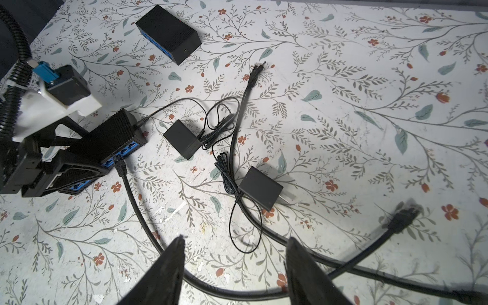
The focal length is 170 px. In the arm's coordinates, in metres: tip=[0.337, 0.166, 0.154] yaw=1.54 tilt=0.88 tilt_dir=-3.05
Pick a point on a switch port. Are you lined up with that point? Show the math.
Switch port: at (116, 159)
Going straight down, the gripper lands at: (250, 234)
Gap right in the picture ≈ -0.210 m
Gap up in the picture ≈ 0.105 m
Picture right, in the arm's axes = (cos(yaw), sin(yaw)) = (cos(1.54), sin(1.54)) = (0.031, 1.000)
Picture up, in the arm's axes = (-sin(yaw), cos(yaw)) = (-1.000, 0.031)
Move = gap right × picture right + gap up × picture up = -0.210 × (0.031, 1.000) + 0.105 × (-1.000, 0.031) = (-0.112, -0.207) m
Goal = tip + move = (0.337, 0.166) + (-0.112, -0.207) = (0.225, -0.041) m
Distance to move = √((-0.112)² + (-0.207)²) = 0.235 m
Lined up (within 0.02 m)? 0.235 ≥ 0.02, so no
